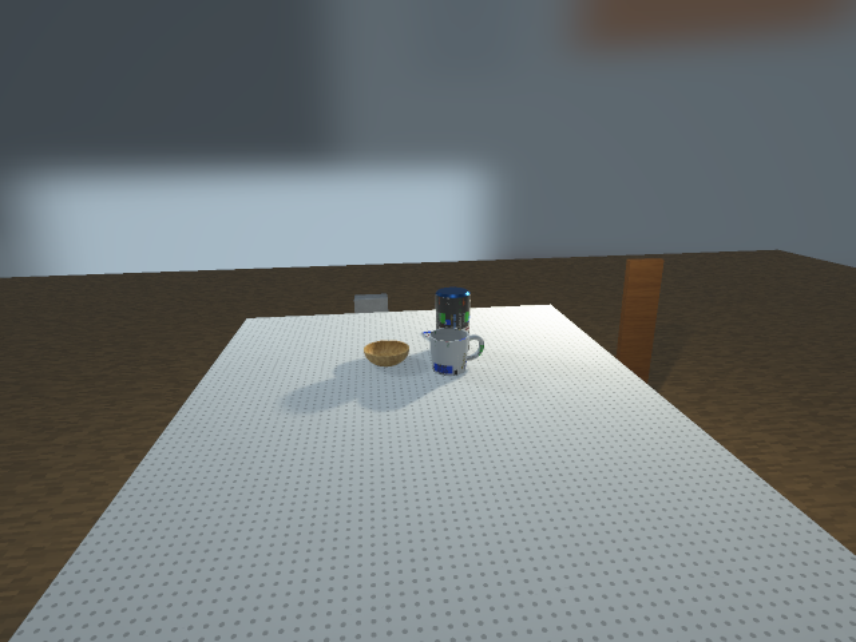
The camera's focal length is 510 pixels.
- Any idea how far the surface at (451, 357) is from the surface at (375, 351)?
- 17 centimeters
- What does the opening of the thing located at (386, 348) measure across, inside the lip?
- 8 centimeters
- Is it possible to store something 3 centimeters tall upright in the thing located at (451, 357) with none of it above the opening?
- yes
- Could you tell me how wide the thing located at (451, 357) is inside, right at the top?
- 7 centimeters
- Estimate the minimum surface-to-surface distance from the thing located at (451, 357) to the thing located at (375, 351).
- 5 centimeters
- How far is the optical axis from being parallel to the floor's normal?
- 72 degrees
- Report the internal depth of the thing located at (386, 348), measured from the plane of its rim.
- 2 centimeters
